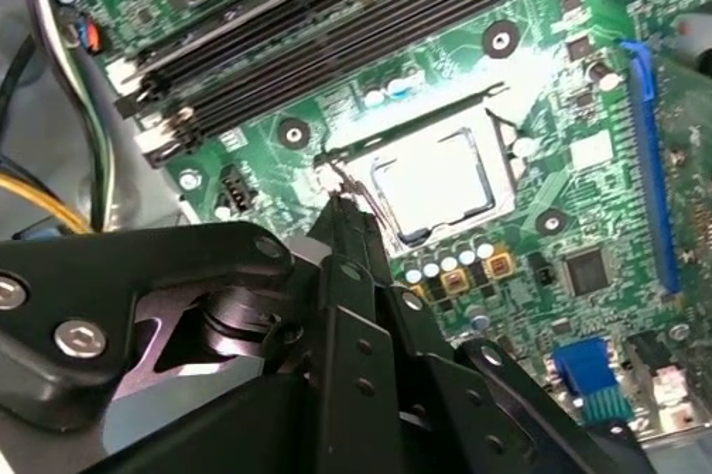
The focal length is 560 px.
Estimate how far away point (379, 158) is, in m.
0.202
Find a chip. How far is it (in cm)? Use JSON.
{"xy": [588, 272], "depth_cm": 23.0}
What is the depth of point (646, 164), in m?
0.197
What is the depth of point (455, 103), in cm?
19.4
